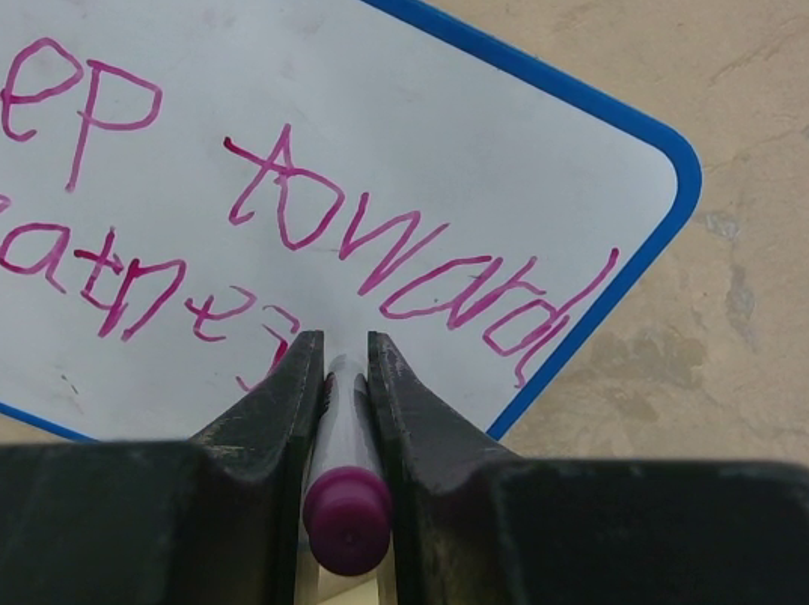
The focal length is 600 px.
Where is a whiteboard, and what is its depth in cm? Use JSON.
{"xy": [167, 143], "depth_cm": 17.5}
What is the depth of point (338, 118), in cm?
16.3
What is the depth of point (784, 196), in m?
0.286
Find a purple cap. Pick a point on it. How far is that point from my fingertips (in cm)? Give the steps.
Where the fingertips would meet: pixel (346, 345), depth ~ 14.9 cm
Purple cap: pixel (348, 501), depth ~ 7.8 cm
Ahead = object depth - fingertip depth = 7.8 - 14.9 = -7.1 cm
Right of the fingertips ~ 0.1 cm
Down from the fingertips ~ 1.2 cm
Straight-line distance = sqrt(ahead**2 + right**2 + down**2) = sqrt((-7.1)**2 + 0.1**2 + 1.2**2) = 7.2 cm
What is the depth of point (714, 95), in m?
0.283
